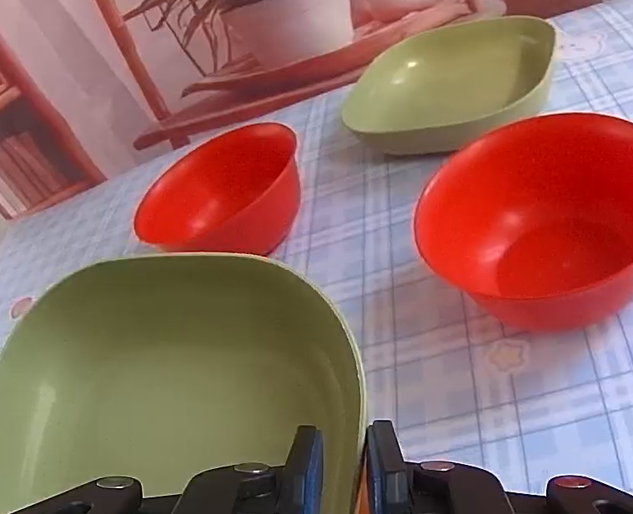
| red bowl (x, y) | (549, 219) |
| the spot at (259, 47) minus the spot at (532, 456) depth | 45.6 centimeters |
